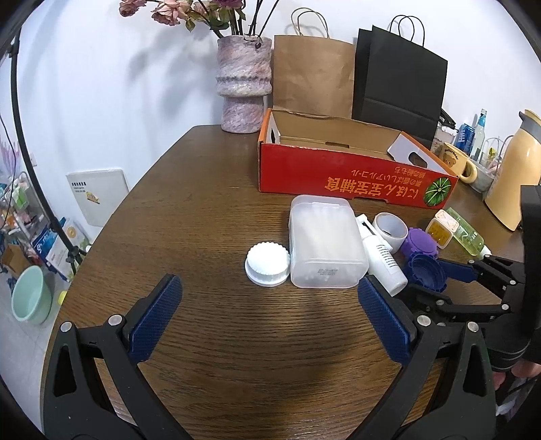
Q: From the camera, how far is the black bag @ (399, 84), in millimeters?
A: About 357 millimeters.
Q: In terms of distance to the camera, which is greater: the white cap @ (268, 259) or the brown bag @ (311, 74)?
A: The brown bag is farther.
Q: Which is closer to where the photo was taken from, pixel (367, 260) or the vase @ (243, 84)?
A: pixel (367, 260)
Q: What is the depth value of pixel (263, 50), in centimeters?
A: Around 34.4 centimeters.
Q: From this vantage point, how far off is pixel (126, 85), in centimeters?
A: I'd say 44.3 centimeters.
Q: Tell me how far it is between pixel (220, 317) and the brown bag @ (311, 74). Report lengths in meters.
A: I get 0.509 meters.
